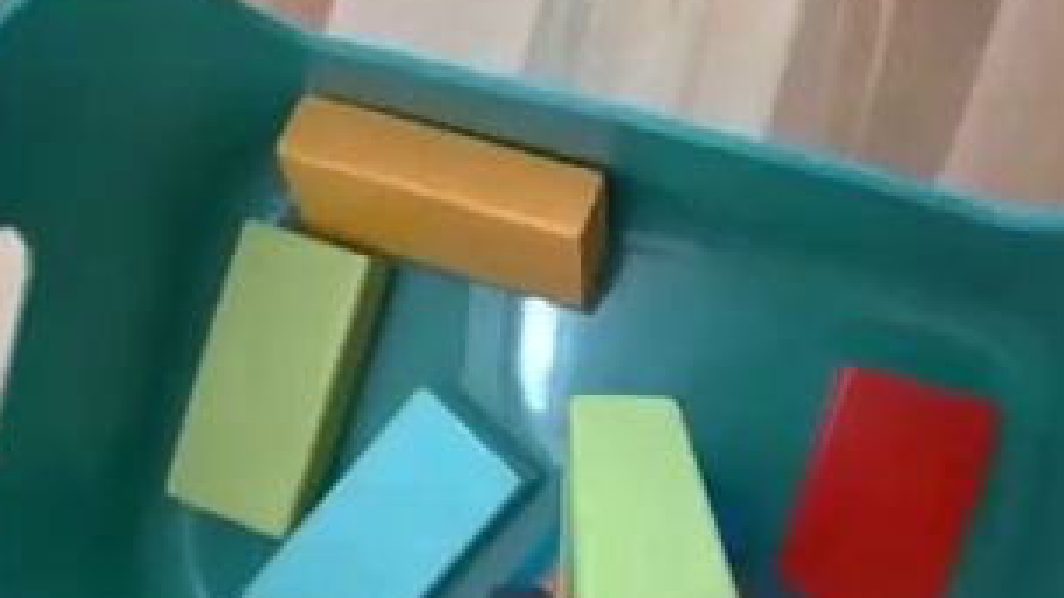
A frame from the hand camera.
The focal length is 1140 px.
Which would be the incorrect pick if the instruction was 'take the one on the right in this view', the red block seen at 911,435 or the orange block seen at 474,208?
the orange block

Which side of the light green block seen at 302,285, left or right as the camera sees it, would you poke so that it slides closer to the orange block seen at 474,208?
left

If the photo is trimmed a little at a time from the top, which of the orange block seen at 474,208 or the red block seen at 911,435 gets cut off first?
the orange block

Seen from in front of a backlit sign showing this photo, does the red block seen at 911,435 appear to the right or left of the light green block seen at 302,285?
right

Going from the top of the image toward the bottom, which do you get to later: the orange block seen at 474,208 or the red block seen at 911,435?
the red block

